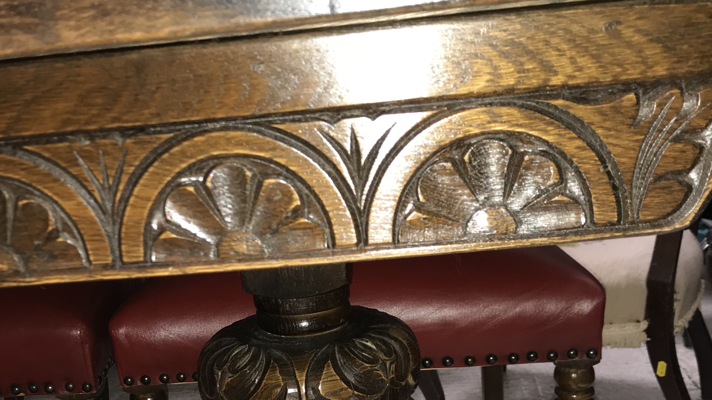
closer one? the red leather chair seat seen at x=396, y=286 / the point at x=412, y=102 The point at x=412, y=102.
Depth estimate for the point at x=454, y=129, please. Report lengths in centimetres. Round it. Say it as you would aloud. Eighty-three centimetres.
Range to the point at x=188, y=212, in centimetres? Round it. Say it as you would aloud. Eighty-six centimetres.
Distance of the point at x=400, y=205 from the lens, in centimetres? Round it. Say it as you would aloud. Eighty-five centimetres.
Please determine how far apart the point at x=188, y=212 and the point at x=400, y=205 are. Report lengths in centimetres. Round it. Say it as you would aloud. Thirteen centimetres.
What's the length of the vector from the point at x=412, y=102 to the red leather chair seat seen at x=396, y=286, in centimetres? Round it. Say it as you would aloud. Fifty-four centimetres.
